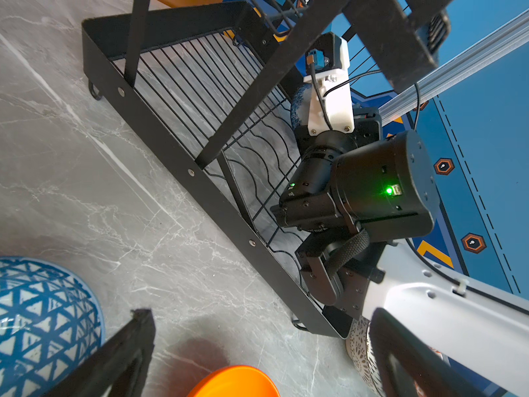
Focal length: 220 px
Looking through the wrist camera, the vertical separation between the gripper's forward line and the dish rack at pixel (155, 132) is 38 millimetres up.
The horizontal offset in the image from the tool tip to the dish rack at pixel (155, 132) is 111 millimetres to the left.
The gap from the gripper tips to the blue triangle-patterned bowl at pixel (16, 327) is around 200 millimetres.
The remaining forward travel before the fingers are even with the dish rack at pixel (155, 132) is 178 millimetres.
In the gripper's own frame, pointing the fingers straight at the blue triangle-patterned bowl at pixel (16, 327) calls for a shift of 182 millimetres to the left and 68 millimetres down.
